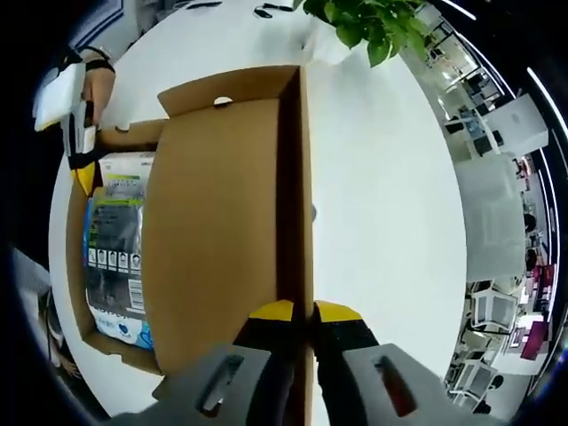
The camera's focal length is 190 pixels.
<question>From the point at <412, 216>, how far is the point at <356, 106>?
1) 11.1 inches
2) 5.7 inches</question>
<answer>1)</answer>
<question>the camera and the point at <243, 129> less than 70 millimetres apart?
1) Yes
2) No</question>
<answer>2)</answer>
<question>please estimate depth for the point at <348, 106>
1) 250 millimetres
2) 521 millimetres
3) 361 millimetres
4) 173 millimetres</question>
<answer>3)</answer>
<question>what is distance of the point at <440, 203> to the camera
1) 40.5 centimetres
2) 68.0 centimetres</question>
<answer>1)</answer>
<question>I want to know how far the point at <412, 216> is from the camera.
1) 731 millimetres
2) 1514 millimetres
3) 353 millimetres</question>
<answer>3)</answer>
